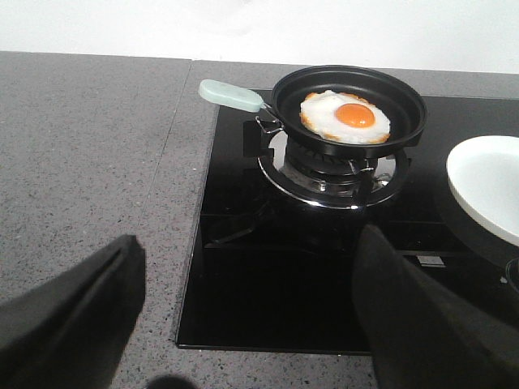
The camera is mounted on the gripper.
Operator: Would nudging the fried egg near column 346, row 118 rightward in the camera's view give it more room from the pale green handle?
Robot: yes
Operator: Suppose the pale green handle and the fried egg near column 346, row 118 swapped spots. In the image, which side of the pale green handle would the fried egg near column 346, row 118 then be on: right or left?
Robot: left
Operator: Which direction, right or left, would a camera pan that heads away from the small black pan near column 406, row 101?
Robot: left
